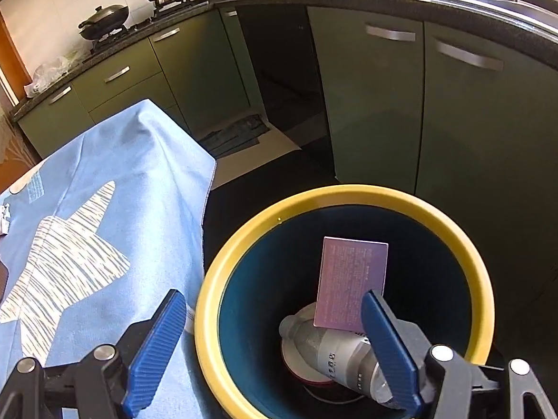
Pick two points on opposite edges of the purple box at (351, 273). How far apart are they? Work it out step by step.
True size ~ 7.6 cm
Endpoints: (345, 331), (356, 239)
Size in pixels = sqrt((356 - 345)**2 + (331 - 239)**2) = 93 px
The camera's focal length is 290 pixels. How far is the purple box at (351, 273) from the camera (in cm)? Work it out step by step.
Distance from the camera = focal length * true size / size in pixels = 290 * 7.6 / 93 = 23.7 cm
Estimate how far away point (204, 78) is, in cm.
145.3
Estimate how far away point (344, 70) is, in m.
0.675
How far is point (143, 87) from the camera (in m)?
1.332
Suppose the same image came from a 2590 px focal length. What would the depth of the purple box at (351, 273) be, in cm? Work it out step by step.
Distance from the camera = focal length * true size / size in pixels = 2590 * 7.6 / 93 = 211.7 cm
